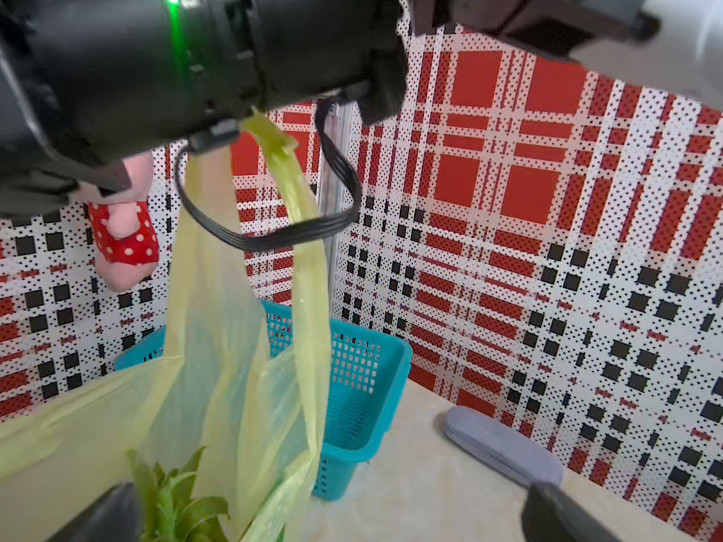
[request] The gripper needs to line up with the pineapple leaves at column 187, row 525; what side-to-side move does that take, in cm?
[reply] left: 8.3 cm
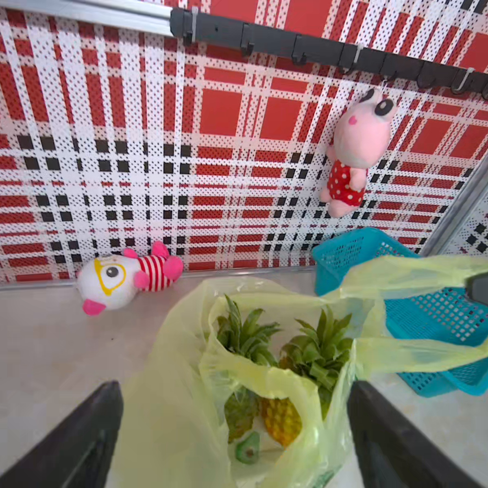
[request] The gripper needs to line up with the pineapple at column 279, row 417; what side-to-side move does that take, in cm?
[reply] right: 6.5 cm
